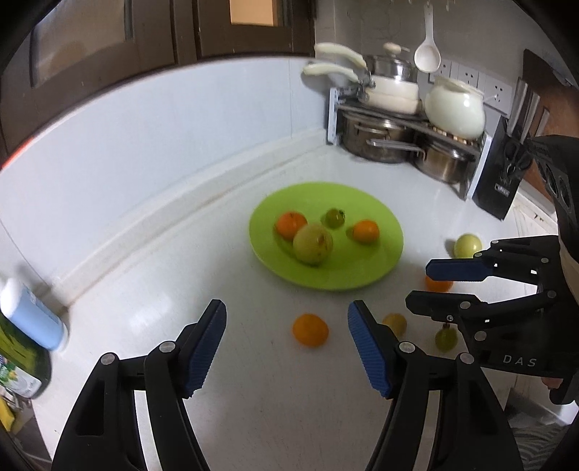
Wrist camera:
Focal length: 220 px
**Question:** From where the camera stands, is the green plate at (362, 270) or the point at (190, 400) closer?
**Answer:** point at (190, 400)

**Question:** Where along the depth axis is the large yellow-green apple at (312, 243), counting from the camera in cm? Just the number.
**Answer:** 24.5

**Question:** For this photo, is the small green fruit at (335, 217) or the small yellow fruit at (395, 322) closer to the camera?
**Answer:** small yellow fruit

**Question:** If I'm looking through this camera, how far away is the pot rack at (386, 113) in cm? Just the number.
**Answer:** 40.2

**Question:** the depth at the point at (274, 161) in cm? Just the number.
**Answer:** 46.3

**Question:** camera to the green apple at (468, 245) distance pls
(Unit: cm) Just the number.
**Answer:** 24.5

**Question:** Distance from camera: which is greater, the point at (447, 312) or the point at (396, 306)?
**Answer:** point at (396, 306)

